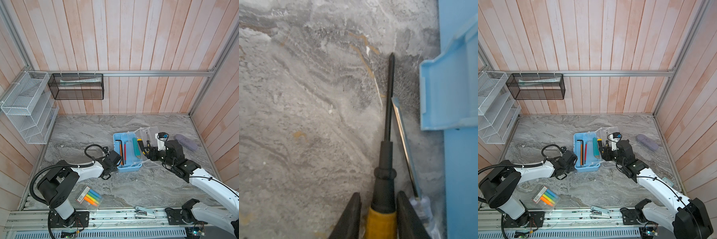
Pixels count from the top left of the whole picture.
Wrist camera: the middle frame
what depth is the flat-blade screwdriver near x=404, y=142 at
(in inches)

about 3.9 in

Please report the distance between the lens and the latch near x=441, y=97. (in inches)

about 3.2 in

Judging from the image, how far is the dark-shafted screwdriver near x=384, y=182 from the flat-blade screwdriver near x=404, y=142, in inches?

about 1.3 in

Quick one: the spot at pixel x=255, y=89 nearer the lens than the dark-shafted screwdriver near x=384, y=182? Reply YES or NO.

NO

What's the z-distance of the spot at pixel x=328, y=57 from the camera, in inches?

about 4.4 in

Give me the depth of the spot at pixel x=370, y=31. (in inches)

about 4.4 in

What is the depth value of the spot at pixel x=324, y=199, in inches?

about 3.9 in

